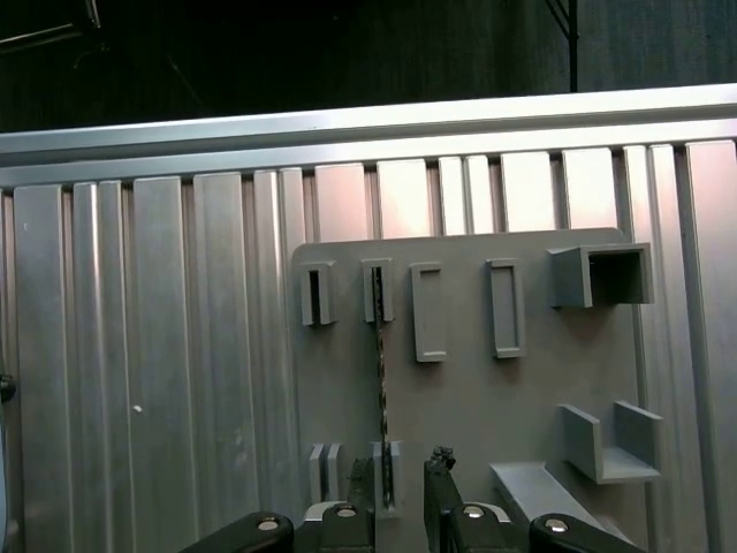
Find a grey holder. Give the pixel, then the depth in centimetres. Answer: (461, 403), 27.9 cm
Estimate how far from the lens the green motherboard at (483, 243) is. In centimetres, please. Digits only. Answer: can't see any green motherboard
